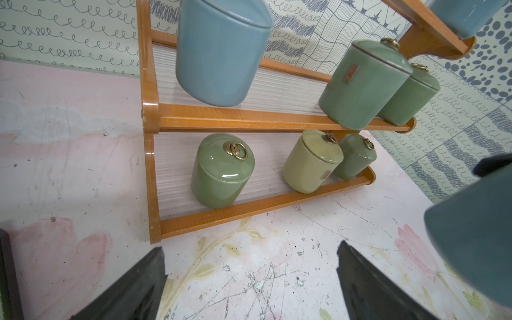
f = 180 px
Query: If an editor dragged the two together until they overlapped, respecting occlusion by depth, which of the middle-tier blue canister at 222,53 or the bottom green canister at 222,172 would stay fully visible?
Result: the middle-tier blue canister
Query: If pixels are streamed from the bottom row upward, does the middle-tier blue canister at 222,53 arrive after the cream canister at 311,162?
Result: yes
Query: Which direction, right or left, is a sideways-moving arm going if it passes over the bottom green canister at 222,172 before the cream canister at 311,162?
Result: right
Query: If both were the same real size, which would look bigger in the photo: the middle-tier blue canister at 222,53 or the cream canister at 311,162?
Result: the middle-tier blue canister
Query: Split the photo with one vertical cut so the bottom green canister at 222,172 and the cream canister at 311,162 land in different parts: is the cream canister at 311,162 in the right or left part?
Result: right
